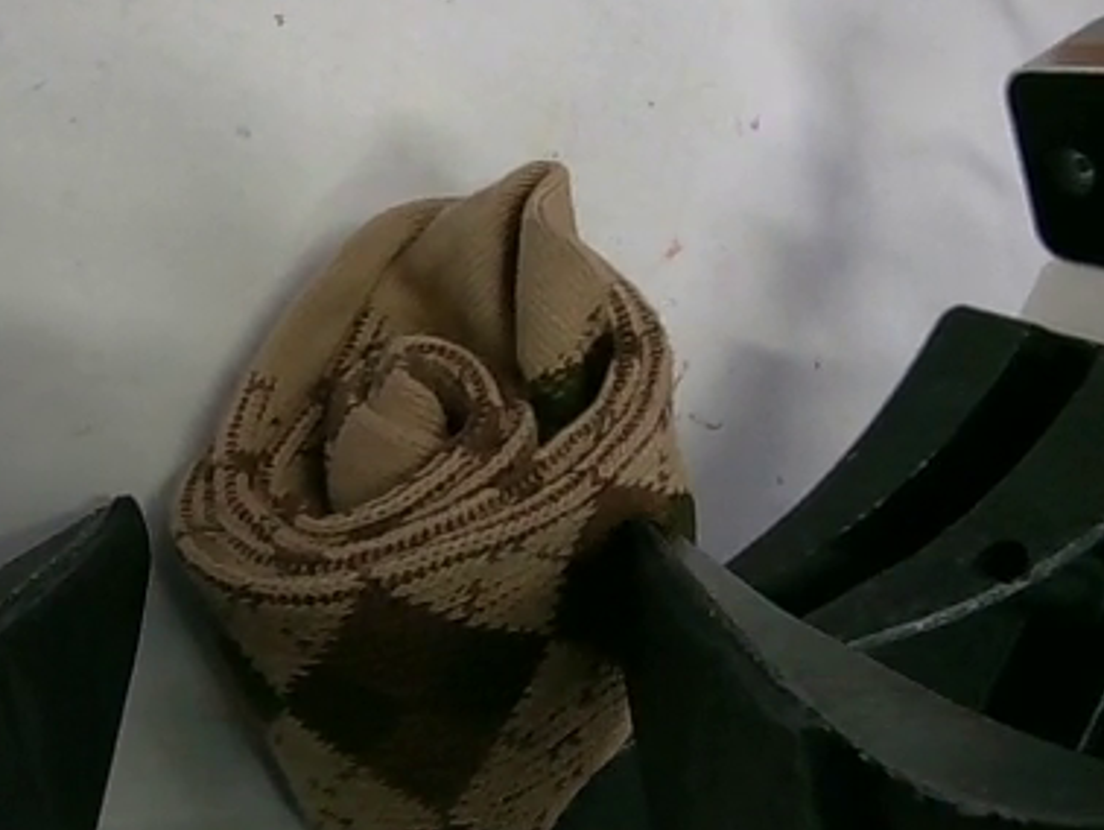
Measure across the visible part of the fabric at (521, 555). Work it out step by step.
Real size ≈ 6.4 cm
Endpoints: (241, 682), (686, 481)
Size in the image = √((686 − 241)² + (682 − 481)²) = 488 px
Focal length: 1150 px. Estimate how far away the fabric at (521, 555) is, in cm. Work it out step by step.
Depth = focal length × real size / size in the image = 1150 × 6.4 / 488 = 15.1 cm
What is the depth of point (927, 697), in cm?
8.9
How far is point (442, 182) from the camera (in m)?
0.190
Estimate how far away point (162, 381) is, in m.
0.157
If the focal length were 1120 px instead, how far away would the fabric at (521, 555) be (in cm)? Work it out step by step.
Depth = focal length × real size / size in the image = 1120 × 6.4 / 488 = 14.7 cm
